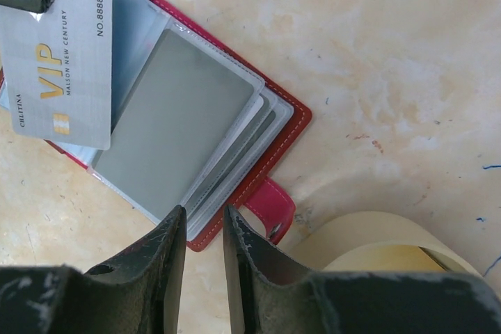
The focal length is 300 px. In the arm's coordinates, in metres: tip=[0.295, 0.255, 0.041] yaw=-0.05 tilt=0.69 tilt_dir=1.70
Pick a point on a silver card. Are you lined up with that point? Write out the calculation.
Silver card: pixel (55, 43)
Where the gripper would land if lowered straight down: (208, 203)
Error right in the picture ≈ -0.071 m
Error up in the picture ≈ 0.080 m
Picture right, in the arm's axes = (cos(yaw), sin(yaw)) = (cos(-0.05), sin(-0.05)) = (0.999, -0.050)
Picture up, in the arm's axes = (-sin(yaw), cos(yaw)) = (0.050, 0.999)
Move = error right × picture right + error up × picture up = -0.071 × (0.999, -0.050) + 0.080 × (0.050, 0.999) = (-0.067, 0.083) m
Goal = tip + move = (0.295, 0.255) + (-0.067, 0.083) = (0.228, 0.338) m
Length of the move = √((-0.067)² + 0.083²) = 0.107 m
Lined up (within 0.02 m)? 0.107 ≥ 0.02, so no
